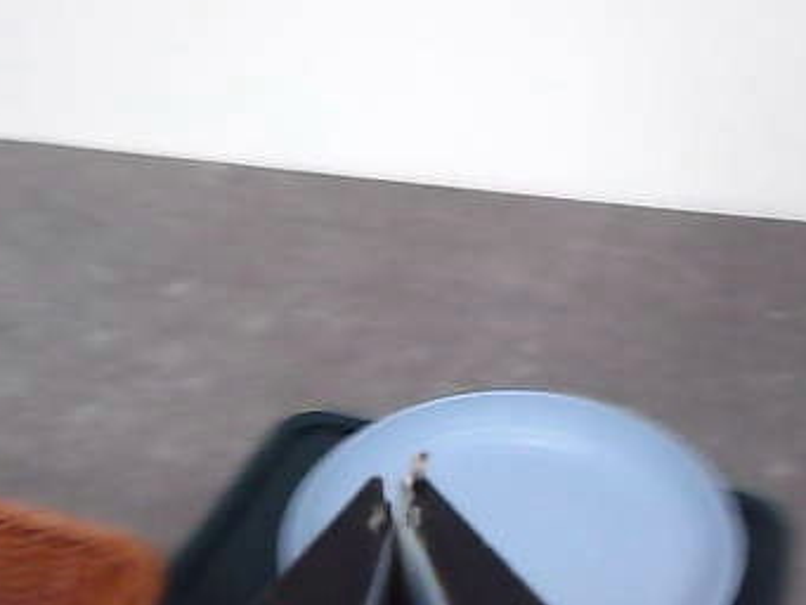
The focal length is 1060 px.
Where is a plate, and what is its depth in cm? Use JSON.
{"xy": [606, 514], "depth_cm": 50.4}
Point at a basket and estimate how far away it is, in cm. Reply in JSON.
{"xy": [55, 592], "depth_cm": 46.0}
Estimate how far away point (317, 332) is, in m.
0.688
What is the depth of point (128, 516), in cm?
55.2
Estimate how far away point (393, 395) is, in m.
0.621
